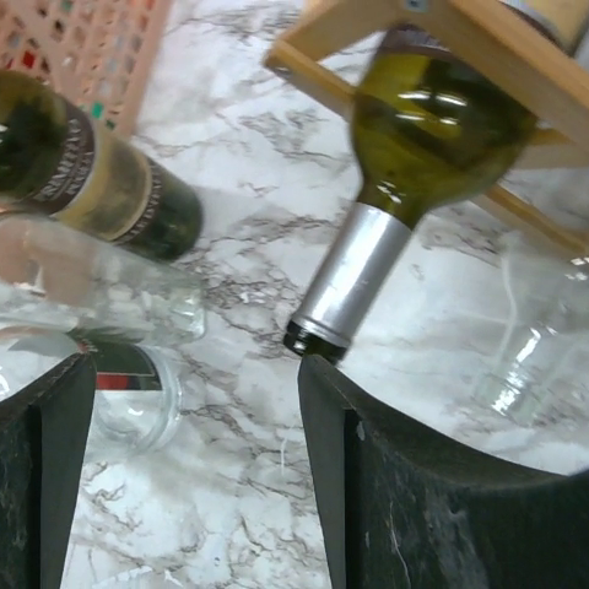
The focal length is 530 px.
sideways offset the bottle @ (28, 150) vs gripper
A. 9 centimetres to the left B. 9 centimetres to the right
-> A.
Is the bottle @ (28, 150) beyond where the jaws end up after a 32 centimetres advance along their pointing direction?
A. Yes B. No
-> B.
